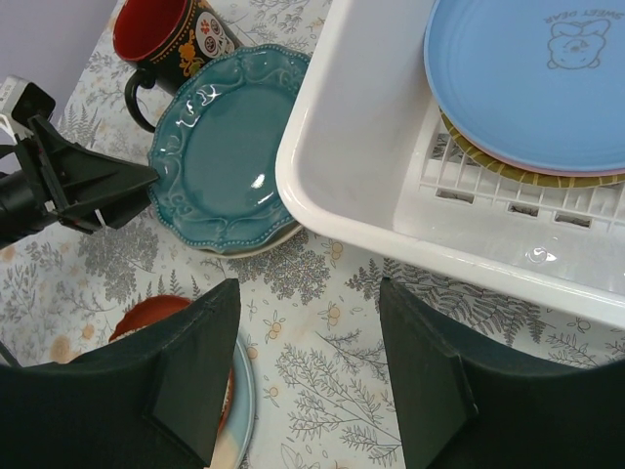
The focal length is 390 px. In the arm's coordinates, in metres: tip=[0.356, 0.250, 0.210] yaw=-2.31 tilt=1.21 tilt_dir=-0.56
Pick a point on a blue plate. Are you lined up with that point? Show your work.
Blue plate: at (220, 131)
Spot straight below the gripper: (412, 324)
Gap right in the picture ≈ -0.162 m
Gap up in the picture ≈ 0.189 m
Picture right, in the arm's axes = (cos(yaw), sin(yaw)) = (cos(-2.31), sin(-2.31)) = (-0.674, -0.739)
Picture up, in the arm's axes = (-sin(yaw), cos(yaw)) = (0.739, -0.674)
Move = gap right * picture right + gap up * picture up = -0.162 * (-0.674, -0.739) + 0.189 * (0.739, -0.674) = (0.249, -0.008) m
New position = tip + move = (0.356, 0.250) + (0.249, -0.008) = (0.605, 0.242) m
Length of the move = sqrt(0.249^2 + (-0.008)^2) = 0.249 m
Lined up (within 0.02 m)? 0.249 >= 0.02, so no
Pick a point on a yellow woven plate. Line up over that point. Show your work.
Yellow woven plate: at (523, 176)
Spot straight below the gripper: (412, 324)
Gap right in the picture ≈ 0.093 m
Gap up in the picture ≈ 0.090 m
Picture right, in the arm's axes = (cos(yaw), sin(yaw)) = (cos(-2.31), sin(-2.31)) = (-0.674, -0.739)
Picture up, in the arm's axes = (-sin(yaw), cos(yaw)) = (0.739, -0.674)
Move = gap right * picture right + gap up * picture up = 0.093 * (-0.674, -0.739) + 0.090 * (0.739, -0.674) = (0.004, -0.129) m
New position = tip + move = (0.356, 0.250) + (0.004, -0.129) = (0.360, 0.121) m
Length of the move = sqrt(0.004^2 + (-0.129)^2) = 0.129 m
Lined up already (within 0.02 m)? 0.129 >= 0.02, so no
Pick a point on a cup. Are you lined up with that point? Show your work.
Cup: at (168, 38)
Spot straight below the gripper: (412, 324)
Gap right in the picture ≈ -0.186 m
Gap up in the picture ≈ 0.265 m
Picture right, in the arm's axes = (cos(yaw), sin(yaw)) = (cos(-2.31), sin(-2.31)) = (-0.674, -0.739)
Picture up, in the arm's axes = (-sin(yaw), cos(yaw)) = (0.739, -0.674)
Move = gap right * picture right + gap up * picture up = -0.186 * (-0.674, -0.739) + 0.265 * (0.739, -0.674) = (0.321, -0.041) m
New position = tip + move = (0.356, 0.250) + (0.321, -0.041) = (0.677, 0.209) m
Length of the move = sqrt(0.321^2 + (-0.041)^2) = 0.324 m
Lined up (within 0.02 m)? 0.324 >= 0.02, so no
